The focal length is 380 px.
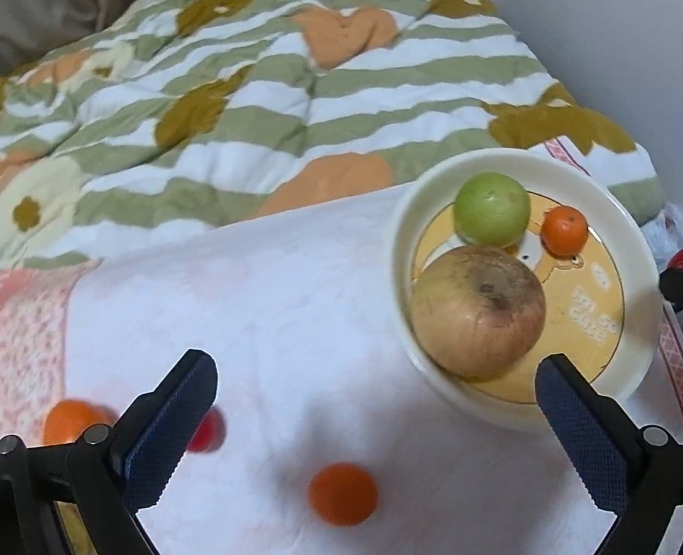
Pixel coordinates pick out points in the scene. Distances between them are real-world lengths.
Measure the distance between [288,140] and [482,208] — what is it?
40.3cm

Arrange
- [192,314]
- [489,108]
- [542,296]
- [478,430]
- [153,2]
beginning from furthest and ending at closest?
[153,2]
[489,108]
[192,314]
[478,430]
[542,296]

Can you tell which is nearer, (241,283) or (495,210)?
(495,210)

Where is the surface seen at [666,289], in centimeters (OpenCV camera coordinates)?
(16.7, 1.1, 14.2)

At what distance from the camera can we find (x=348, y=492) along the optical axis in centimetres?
17.3

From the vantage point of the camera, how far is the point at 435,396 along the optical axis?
21.8 cm

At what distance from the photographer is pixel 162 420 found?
0.079 metres

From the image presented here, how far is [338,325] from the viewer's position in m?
0.242

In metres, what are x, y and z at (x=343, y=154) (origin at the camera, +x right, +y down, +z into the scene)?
(0.001, -0.171, 0.510)

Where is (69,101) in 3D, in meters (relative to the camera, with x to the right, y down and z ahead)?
(-0.629, -0.372, 0.618)

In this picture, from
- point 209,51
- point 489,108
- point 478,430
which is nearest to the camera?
point 478,430

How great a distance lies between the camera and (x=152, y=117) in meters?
0.589

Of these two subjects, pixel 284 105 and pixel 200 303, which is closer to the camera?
pixel 200 303

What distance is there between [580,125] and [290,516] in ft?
1.801

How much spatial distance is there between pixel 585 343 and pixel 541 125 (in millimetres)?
354

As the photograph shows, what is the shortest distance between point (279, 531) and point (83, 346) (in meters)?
0.196

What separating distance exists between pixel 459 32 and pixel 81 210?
2.711 feet

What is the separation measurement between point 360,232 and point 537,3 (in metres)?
0.942

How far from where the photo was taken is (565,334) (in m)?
0.220

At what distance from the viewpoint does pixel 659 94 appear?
0.470 meters

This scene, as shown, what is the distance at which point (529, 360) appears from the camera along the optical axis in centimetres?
21.6

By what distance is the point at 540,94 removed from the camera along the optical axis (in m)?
0.543

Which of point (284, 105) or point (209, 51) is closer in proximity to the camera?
point (284, 105)
